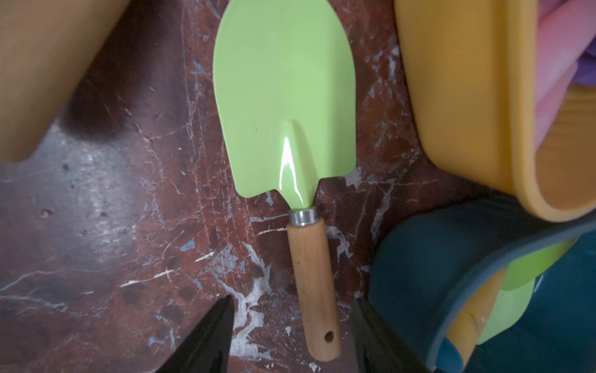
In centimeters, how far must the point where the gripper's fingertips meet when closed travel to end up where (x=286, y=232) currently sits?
4.7

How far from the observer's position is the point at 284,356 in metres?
0.166

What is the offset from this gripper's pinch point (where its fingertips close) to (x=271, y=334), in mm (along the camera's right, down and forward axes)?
(-15, 51, 60)

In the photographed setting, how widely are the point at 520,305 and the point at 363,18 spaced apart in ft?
0.988

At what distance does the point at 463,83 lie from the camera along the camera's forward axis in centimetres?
9.0

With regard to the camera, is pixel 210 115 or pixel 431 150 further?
pixel 431 150

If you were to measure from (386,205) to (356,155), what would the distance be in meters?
0.045

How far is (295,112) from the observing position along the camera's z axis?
11.3 centimetres

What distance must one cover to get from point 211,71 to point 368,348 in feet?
0.420

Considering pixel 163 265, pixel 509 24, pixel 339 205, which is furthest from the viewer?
pixel 339 205

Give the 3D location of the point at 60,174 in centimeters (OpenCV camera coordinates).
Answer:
(-10.2, -0.5, 9.3)

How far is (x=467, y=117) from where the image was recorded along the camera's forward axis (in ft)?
0.311

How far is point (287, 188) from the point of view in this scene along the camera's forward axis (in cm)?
11.9

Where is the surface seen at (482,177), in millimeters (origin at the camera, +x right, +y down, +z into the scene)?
(97, -5, 106)

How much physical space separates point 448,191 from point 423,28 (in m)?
0.118

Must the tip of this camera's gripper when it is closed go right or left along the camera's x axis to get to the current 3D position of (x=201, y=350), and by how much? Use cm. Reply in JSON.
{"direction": "left", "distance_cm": 2.8}

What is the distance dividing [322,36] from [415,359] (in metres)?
0.127

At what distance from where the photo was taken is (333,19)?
10.4 cm

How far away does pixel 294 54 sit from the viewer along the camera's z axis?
105mm

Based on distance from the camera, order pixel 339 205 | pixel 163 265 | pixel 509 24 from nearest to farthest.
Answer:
pixel 509 24 < pixel 163 265 < pixel 339 205

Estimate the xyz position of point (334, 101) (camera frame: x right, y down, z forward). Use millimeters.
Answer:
(24, -44, 115)

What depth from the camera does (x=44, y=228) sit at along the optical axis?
0.097m

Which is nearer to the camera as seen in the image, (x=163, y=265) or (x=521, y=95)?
(x=521, y=95)

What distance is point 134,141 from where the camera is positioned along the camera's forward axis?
98 millimetres

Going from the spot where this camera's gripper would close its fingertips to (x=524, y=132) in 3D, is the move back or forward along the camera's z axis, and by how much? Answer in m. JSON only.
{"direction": "back", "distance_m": 0.019}

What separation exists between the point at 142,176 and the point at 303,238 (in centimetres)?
8.6

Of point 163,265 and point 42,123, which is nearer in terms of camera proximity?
point 42,123
